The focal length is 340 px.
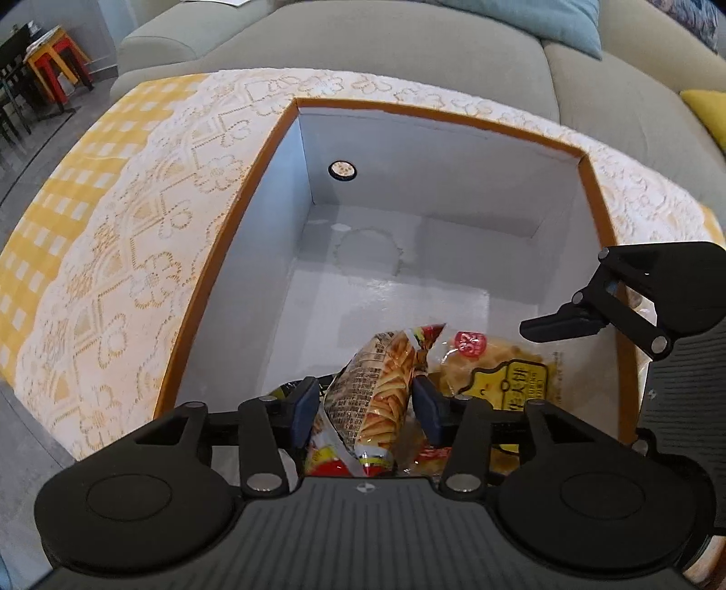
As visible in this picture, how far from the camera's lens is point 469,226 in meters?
0.285

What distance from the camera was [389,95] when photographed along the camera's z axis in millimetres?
385

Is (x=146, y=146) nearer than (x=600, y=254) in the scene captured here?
No

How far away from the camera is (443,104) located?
0.379 meters

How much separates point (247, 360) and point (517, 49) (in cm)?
73.4

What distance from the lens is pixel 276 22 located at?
1.798 ft

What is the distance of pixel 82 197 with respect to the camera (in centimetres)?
32.8

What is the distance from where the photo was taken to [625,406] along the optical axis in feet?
0.402

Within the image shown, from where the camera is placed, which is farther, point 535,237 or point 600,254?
point 535,237

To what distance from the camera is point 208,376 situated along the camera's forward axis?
15.3 centimetres

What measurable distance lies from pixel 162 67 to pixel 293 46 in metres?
0.327

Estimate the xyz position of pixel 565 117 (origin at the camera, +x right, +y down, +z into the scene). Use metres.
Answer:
(0.334, -0.309, 0.427)

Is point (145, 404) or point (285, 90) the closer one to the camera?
point (145, 404)

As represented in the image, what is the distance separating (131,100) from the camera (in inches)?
17.15

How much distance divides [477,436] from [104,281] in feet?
1.174

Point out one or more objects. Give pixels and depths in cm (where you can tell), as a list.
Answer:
- blue cushion (544,17)
- box floor (408,282): 26.7 cm
- waffle pack (494,368): 18.6 cm
- grey-green sofa (363,41): 47.7 cm

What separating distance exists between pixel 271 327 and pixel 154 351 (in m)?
0.110

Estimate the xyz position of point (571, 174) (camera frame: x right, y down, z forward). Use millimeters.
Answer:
(151, -94, 201)
